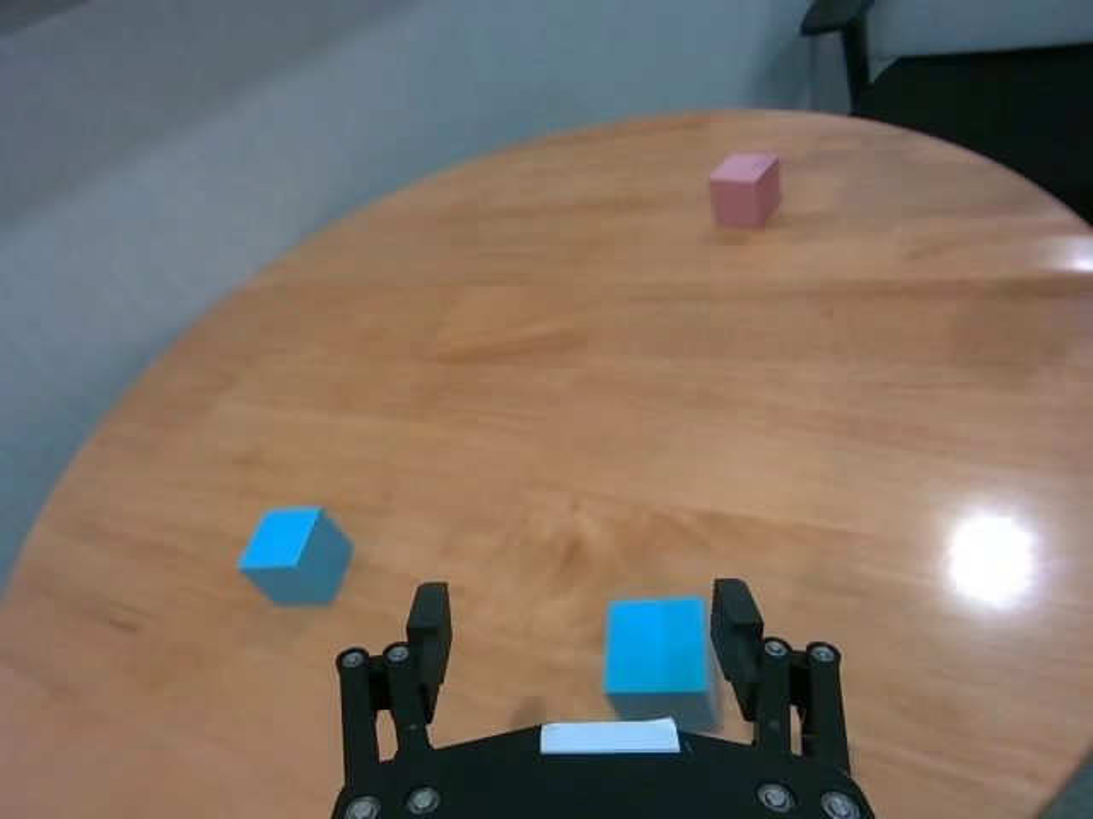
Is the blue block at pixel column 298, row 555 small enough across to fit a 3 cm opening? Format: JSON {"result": false}
